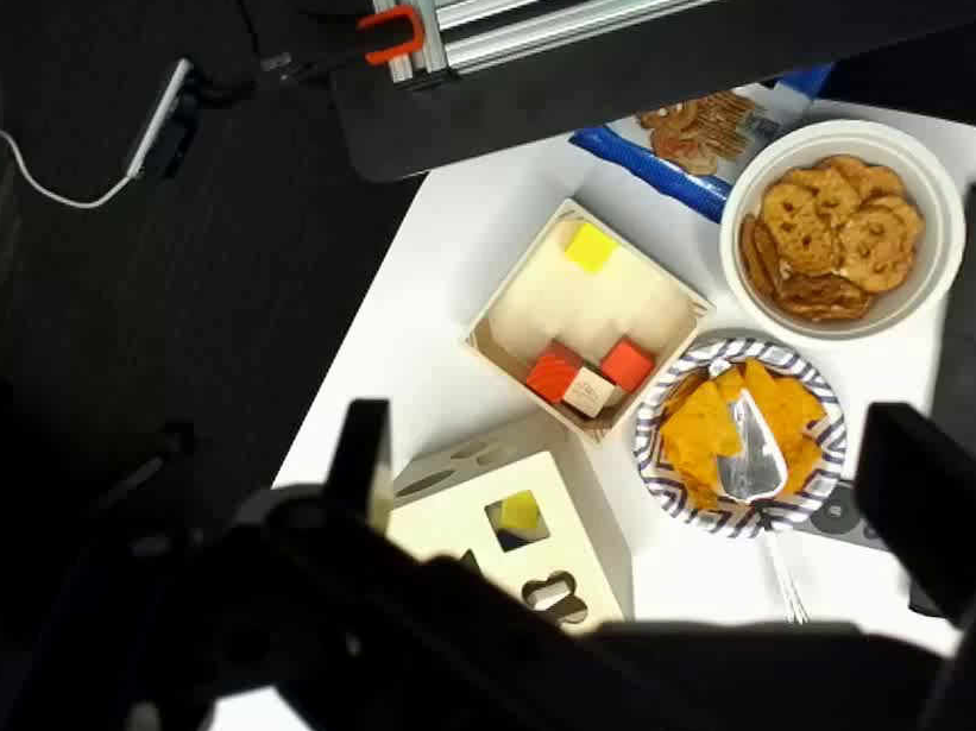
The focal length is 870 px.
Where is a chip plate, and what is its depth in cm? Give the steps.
Pixel: (830, 428)
Endpoints: (675, 361), (807, 521)
Size in pixels = sqrt((807 - 675)^2 + (521 - 361)^2) = 207 px
Physical size: about 15.5 cm
Distance = focal length * physical size / size in pixels = 870 * 15.5 / 207 = 65.1 cm
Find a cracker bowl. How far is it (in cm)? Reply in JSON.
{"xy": [943, 232], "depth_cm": 58.9}
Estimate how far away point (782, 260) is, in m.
0.64
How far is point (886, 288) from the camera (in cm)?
61.8
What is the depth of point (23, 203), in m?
1.58
